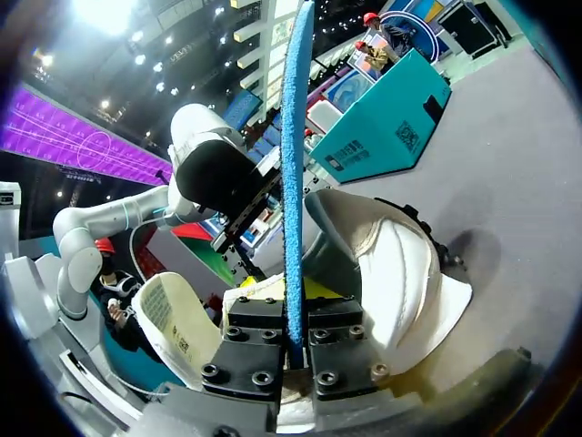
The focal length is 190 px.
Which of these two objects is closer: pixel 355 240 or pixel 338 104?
pixel 355 240

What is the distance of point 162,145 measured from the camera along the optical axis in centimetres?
585.4

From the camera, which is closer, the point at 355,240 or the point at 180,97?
the point at 355,240

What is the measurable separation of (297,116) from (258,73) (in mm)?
8591

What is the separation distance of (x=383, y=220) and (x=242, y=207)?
0.15 meters

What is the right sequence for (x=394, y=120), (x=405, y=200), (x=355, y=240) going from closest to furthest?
(x=355, y=240) < (x=405, y=200) < (x=394, y=120)

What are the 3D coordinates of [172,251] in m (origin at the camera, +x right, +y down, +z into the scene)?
(-3.413, 1.170, 4.493)

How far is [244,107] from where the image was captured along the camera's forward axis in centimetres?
694.1

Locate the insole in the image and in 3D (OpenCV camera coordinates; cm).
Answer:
(293,183), at (-0.1, -0.9, 6.9)

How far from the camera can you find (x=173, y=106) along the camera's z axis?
16.389 ft

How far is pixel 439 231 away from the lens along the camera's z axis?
0.476ft

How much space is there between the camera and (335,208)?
0.337 feet

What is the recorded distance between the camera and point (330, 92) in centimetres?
736.6

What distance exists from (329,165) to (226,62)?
24.087 feet

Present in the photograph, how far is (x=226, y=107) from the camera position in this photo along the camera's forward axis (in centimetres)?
689.0

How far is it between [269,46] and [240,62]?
1.41 metres

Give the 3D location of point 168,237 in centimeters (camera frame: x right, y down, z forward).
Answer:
(-353.2, 77.0, 452.2)

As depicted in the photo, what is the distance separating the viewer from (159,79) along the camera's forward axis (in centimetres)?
375.1
